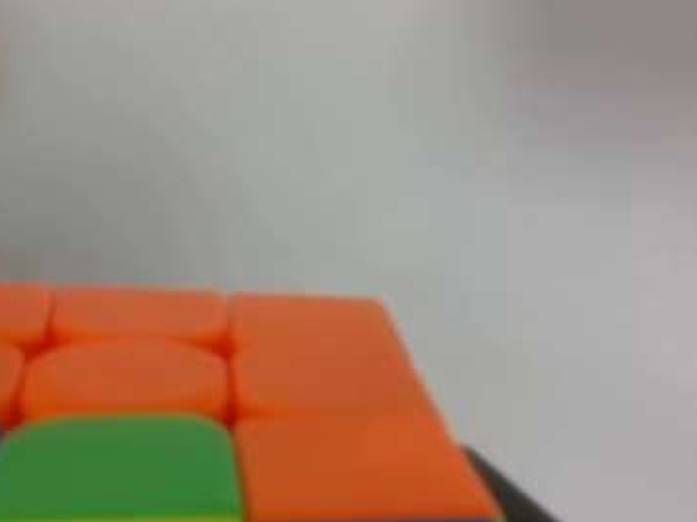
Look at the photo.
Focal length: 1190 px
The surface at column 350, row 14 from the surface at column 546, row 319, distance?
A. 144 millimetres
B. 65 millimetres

A

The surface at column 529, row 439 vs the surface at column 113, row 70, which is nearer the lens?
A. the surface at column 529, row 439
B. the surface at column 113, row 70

A

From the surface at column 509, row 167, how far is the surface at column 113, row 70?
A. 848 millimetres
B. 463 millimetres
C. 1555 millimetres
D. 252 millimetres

D

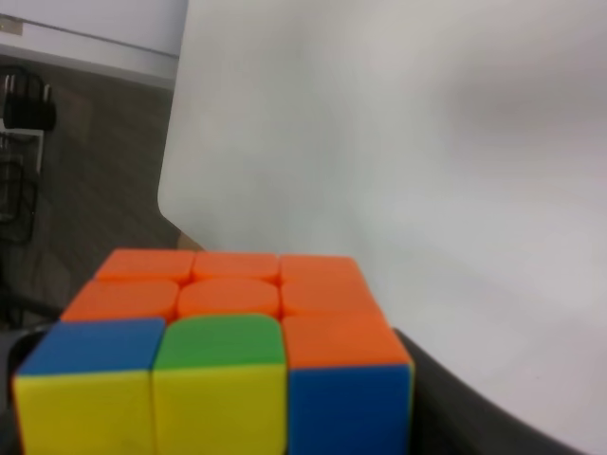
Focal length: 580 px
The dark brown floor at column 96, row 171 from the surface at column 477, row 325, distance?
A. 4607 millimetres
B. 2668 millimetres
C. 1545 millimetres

B

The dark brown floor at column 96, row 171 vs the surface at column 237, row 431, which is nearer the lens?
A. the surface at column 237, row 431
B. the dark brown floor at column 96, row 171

A

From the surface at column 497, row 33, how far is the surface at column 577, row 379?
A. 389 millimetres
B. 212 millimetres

B

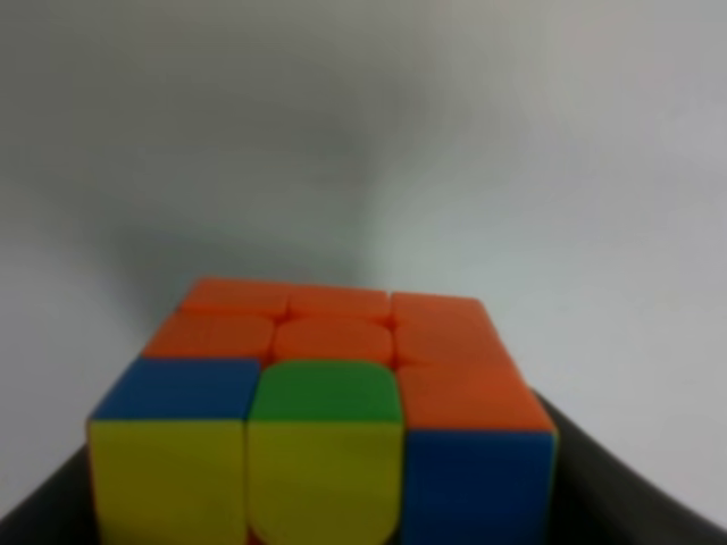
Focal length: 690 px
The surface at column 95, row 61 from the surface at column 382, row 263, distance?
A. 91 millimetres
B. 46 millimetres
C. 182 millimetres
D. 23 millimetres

A

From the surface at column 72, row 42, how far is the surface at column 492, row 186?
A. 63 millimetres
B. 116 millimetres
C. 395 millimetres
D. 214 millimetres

B

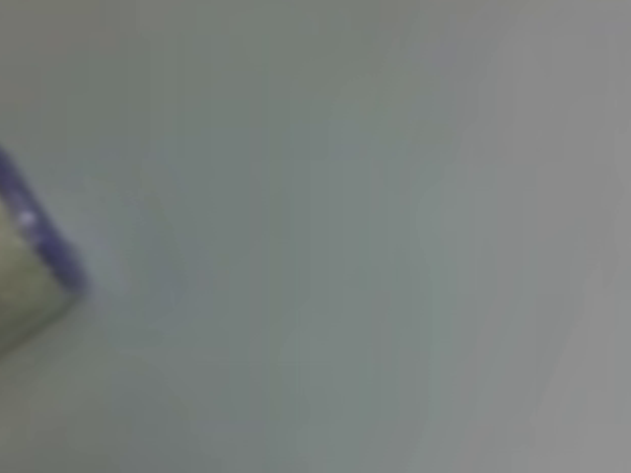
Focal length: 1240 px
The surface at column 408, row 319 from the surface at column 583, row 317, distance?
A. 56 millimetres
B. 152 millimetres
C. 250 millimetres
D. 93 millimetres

A

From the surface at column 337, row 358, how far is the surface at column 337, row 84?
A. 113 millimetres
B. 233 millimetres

A

